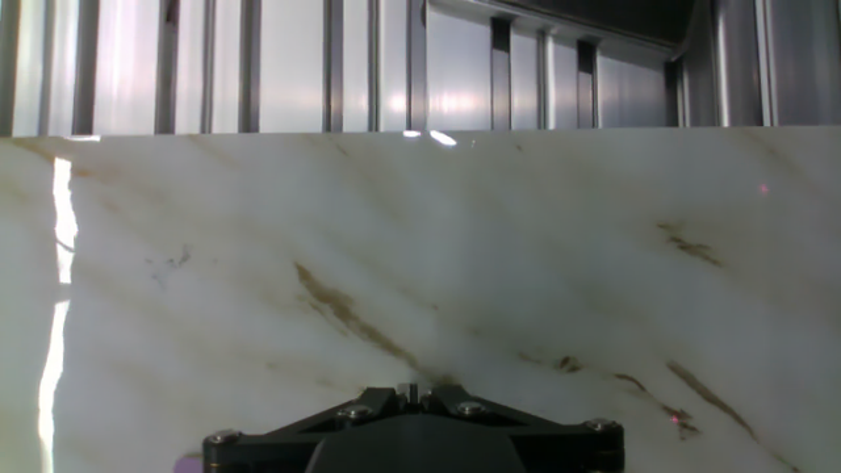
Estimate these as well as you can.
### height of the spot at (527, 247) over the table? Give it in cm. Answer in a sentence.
Relative to the table, the height of the spot at (527, 247) is 0.0 centimeters.

